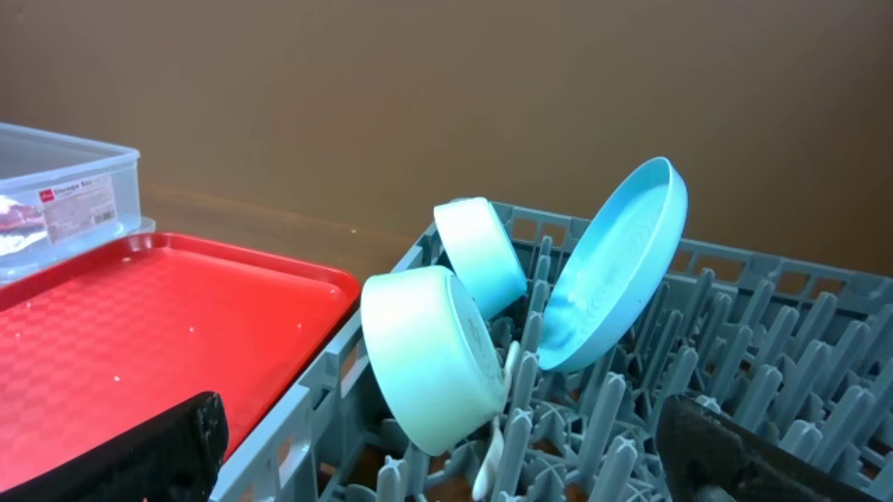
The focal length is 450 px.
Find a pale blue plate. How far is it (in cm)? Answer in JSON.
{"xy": [628, 227], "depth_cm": 39.3}
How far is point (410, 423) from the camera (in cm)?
23.8
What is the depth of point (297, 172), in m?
0.677
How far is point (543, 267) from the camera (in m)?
0.472
